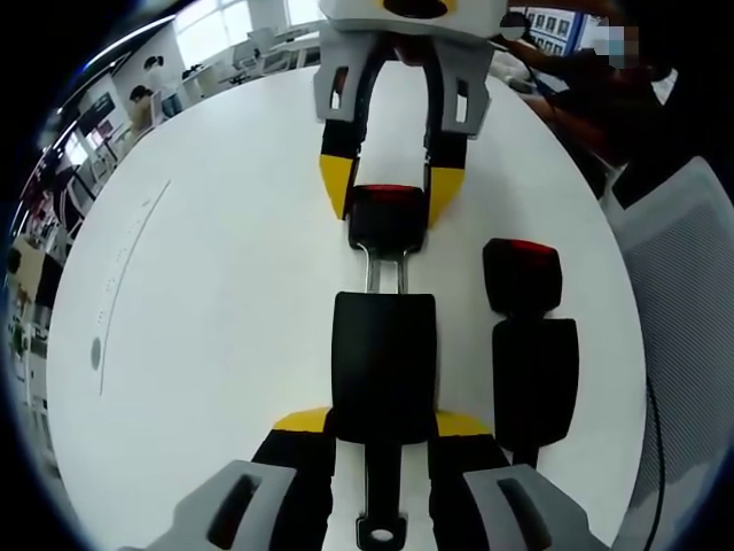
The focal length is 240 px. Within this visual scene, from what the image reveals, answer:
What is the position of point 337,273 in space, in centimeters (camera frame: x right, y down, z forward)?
(-2.7, -1.4, 15.8)

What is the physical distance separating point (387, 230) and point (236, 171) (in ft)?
0.635

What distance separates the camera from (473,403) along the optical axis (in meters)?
0.126

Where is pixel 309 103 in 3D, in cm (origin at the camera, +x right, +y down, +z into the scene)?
(-10.3, -27.9, 26.4)

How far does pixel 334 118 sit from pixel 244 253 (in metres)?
0.117

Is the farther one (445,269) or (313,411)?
(445,269)

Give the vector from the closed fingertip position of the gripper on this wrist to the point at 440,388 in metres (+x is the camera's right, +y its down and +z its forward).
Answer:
(0.032, -0.004, 0.015)

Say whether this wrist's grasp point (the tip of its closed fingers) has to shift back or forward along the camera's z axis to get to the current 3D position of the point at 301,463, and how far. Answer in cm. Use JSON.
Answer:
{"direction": "back", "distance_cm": 5.6}

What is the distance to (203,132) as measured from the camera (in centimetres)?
26.9

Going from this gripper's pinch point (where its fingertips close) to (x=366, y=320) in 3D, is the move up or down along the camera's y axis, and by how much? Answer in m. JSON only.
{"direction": "up", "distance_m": 0.046}

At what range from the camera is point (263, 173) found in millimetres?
201

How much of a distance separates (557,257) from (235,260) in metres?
0.232

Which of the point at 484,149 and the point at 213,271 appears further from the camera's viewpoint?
the point at 484,149

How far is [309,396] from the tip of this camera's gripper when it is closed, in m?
0.046

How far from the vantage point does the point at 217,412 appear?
0.122m

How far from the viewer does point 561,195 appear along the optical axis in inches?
7.56

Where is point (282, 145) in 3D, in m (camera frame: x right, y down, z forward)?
(-0.108, -0.168, 0.220)

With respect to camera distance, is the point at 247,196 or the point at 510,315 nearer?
the point at 510,315

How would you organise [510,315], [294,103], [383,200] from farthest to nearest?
1. [294,103]
2. [383,200]
3. [510,315]

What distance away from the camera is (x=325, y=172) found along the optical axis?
0.452ft

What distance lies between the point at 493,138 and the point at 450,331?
0.245 meters

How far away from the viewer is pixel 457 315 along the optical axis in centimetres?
14.7

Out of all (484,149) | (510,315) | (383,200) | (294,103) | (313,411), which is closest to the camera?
(313,411)

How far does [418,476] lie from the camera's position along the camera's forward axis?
0.362 ft

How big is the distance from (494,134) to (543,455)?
330 mm

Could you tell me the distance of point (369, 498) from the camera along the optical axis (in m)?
0.088

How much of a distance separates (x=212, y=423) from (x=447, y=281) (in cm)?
18.8
